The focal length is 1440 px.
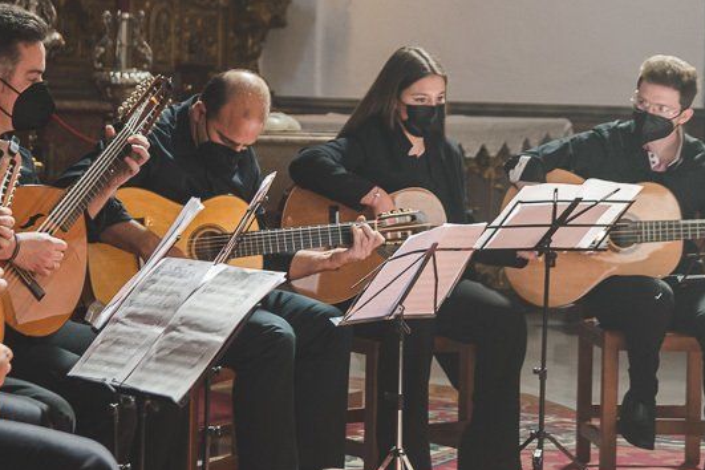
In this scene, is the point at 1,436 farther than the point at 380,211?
No

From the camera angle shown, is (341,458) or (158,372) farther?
(341,458)

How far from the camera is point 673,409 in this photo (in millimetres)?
5467

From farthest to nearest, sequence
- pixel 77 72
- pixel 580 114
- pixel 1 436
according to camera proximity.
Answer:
pixel 580 114, pixel 77 72, pixel 1 436

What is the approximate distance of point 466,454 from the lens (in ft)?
16.1

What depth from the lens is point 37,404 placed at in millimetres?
3394

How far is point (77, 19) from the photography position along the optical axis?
797cm

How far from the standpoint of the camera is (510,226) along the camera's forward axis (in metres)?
4.24

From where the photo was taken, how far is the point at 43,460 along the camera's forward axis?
8.57 feet

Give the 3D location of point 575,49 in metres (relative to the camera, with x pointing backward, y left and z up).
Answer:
(-9.62, -1.48, 1.23)

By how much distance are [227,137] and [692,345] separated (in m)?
1.86

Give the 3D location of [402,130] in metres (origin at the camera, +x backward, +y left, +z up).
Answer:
(-5.05, -0.18, 0.36)

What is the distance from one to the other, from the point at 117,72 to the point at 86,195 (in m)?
1.12

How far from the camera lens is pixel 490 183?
28.7 ft

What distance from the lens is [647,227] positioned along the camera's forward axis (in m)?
5.12

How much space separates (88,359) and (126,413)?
667 millimetres

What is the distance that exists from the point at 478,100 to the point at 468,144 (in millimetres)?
1397

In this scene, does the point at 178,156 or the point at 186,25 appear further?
the point at 186,25

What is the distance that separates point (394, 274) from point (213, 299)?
79 cm

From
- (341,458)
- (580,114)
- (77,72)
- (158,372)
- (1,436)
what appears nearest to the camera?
(1,436)

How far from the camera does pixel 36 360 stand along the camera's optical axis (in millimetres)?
3818

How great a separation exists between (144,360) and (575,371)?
4697 millimetres

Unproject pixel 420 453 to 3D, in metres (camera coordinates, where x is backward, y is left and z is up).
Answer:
(-4.91, -0.23, -0.74)
